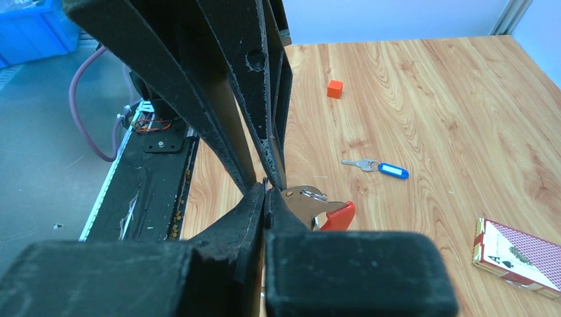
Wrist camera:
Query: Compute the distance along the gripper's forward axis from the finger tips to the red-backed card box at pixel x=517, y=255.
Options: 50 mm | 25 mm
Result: 50 mm
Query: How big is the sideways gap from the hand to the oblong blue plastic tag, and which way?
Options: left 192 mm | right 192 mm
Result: right 192 mm
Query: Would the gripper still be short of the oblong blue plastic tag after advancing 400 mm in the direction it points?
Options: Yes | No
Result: No
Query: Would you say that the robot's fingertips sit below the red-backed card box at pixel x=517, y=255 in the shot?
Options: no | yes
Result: no
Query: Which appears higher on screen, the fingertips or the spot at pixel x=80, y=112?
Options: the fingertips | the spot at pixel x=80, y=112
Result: the spot at pixel x=80, y=112
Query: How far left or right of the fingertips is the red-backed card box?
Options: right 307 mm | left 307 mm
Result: right 307 mm
